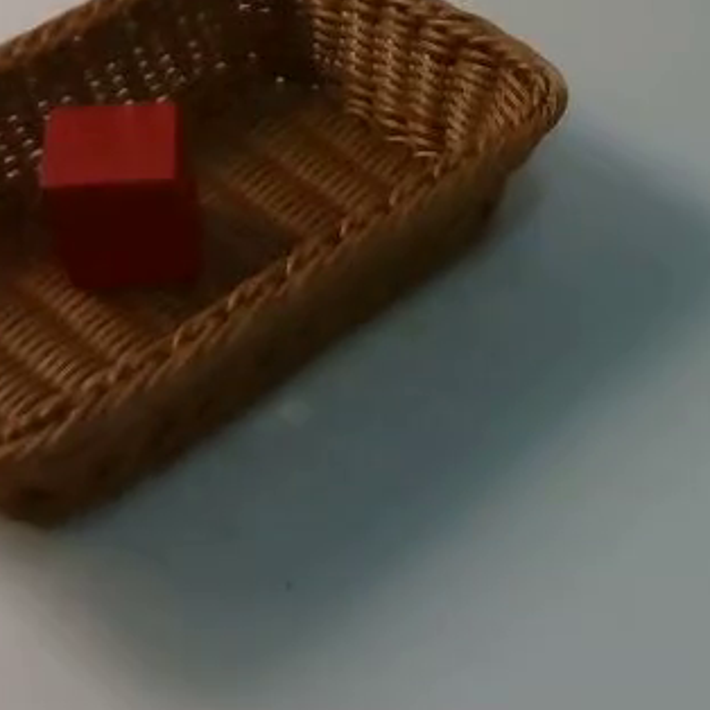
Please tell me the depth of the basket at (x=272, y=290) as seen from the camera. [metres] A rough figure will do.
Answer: 0.48 m
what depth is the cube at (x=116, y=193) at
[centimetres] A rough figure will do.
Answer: 52 cm
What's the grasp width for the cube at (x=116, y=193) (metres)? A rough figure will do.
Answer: 0.06 m
